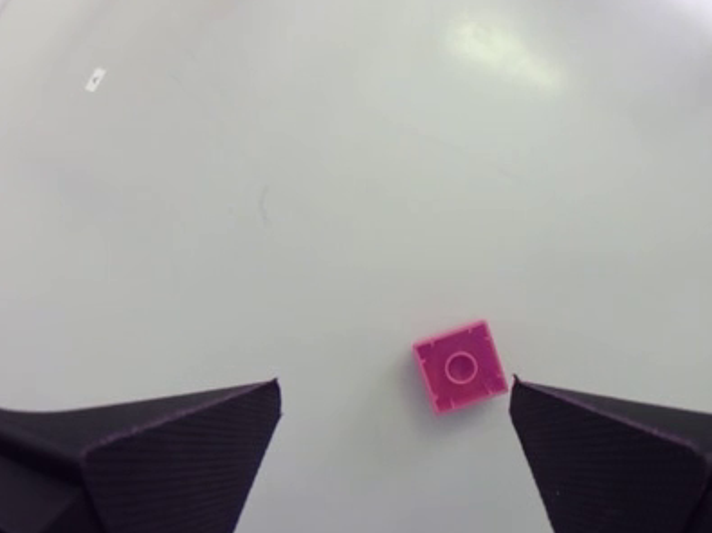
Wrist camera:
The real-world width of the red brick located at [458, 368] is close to 3 centimetres.
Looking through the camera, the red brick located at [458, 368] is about 16 centimetres away.
